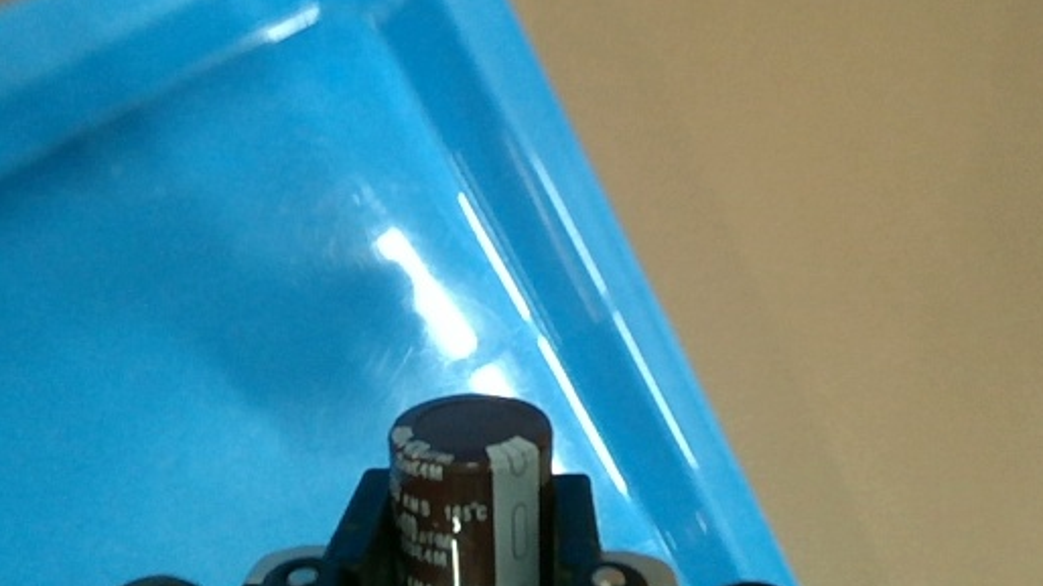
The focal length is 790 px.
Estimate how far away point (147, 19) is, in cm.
15.5
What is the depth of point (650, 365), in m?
0.200
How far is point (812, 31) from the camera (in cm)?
24.1
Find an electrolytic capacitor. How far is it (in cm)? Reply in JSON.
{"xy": [465, 540], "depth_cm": 13.0}
